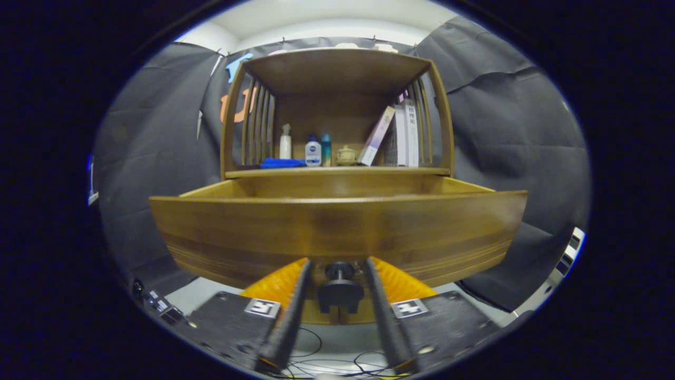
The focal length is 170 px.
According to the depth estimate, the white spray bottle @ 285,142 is 0.63 metres from the camera.
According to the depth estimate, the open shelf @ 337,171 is 0.34 metres from the camera.
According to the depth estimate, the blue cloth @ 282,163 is 0.54 metres from the camera.
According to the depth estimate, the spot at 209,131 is 0.82 metres from the camera.
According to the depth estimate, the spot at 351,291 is 0.10 metres from the camera.
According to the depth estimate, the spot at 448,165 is 0.35 metres from the camera.
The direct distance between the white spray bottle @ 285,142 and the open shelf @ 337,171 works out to 0.40 metres.
